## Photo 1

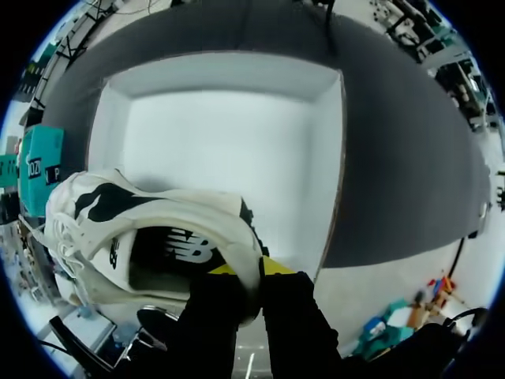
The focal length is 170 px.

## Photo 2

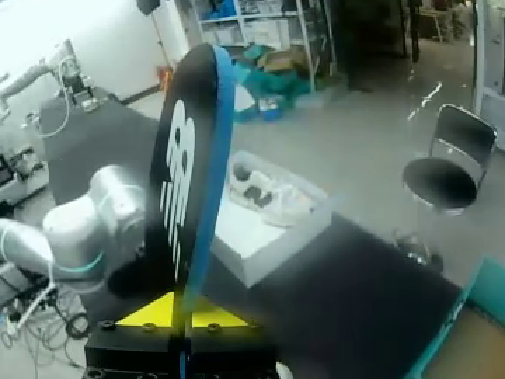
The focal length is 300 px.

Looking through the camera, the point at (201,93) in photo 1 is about 0.250 metres away.
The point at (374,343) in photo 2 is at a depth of 0.501 metres.
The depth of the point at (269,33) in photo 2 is 3.347 metres.
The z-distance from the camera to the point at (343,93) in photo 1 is 0.157 metres.
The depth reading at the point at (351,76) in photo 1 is 0.240 metres.
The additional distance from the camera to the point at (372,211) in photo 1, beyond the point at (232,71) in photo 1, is 0.088 metres.
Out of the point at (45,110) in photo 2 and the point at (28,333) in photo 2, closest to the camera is the point at (28,333) in photo 2.
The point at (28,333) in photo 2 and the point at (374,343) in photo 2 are 1.925 metres apart.
